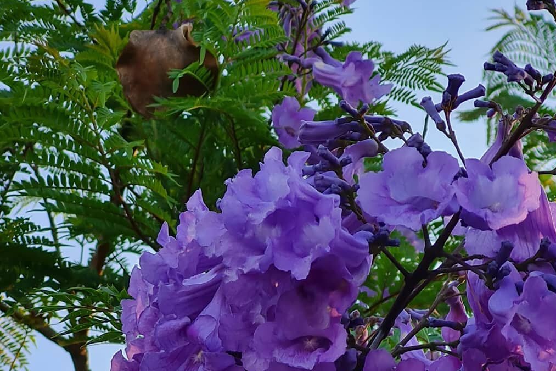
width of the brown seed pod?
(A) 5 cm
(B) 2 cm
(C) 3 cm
(A)
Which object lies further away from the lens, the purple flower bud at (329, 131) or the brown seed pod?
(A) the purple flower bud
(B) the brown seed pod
(B)
